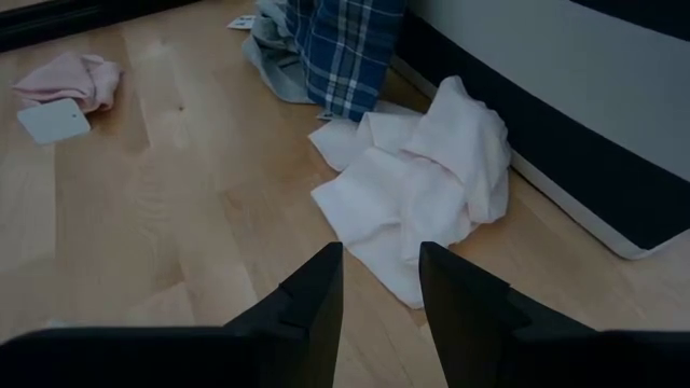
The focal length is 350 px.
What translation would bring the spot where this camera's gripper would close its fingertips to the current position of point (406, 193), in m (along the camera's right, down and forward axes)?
(0.029, -0.020, 0.130)

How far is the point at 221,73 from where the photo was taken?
403 mm

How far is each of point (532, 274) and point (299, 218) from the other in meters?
0.177

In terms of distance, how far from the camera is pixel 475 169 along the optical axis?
231 millimetres

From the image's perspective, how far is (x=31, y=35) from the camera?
0.455 meters

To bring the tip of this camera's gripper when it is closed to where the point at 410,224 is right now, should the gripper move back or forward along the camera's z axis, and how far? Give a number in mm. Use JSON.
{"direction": "forward", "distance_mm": 122}

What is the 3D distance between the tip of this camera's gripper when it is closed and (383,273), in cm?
14.2

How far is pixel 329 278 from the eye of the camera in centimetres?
7.8

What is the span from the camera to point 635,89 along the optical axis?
178 mm

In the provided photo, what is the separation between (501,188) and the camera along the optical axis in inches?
9.47

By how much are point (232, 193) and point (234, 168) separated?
2.8 centimetres

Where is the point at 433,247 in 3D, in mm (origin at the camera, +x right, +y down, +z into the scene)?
(25, 15, 102)

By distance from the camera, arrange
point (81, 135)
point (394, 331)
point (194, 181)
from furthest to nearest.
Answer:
1. point (81, 135)
2. point (194, 181)
3. point (394, 331)

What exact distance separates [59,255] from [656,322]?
42.5 centimetres

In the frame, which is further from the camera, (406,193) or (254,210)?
(254,210)

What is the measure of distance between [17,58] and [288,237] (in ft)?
1.507

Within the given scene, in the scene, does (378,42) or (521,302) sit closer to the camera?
(521,302)

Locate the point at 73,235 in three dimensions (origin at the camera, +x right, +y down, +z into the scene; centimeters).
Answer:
(-22.1, 3.2, 27.9)

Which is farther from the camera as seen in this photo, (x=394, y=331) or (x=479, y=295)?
(x=394, y=331)

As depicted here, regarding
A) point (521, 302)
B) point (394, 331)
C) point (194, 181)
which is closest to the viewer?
point (521, 302)

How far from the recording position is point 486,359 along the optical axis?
6.5 cm

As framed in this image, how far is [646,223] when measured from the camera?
21.4cm

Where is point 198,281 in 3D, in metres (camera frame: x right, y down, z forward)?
(-0.108, 0.062, 0.251)

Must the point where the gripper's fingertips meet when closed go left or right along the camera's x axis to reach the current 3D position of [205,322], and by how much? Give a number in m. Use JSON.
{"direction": "left", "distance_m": 0.106}

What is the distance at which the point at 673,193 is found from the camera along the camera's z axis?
7.46 inches

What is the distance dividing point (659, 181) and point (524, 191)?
100mm

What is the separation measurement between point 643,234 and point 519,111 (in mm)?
111
